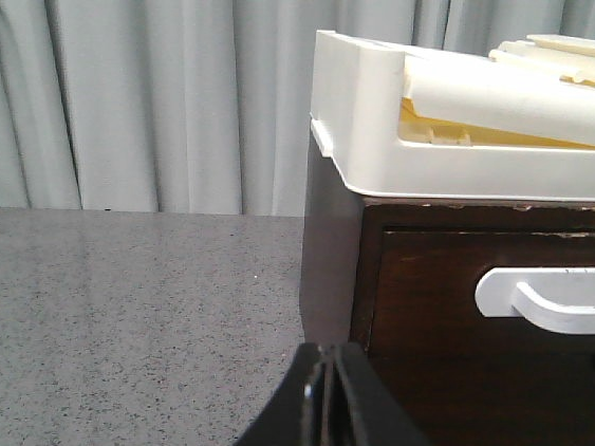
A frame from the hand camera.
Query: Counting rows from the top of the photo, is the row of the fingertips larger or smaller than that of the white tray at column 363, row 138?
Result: larger
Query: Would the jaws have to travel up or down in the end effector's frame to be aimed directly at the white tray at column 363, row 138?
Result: up
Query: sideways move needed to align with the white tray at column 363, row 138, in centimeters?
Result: right by 1.9
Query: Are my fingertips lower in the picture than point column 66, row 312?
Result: yes
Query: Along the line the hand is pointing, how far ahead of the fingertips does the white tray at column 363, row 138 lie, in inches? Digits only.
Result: 6.9
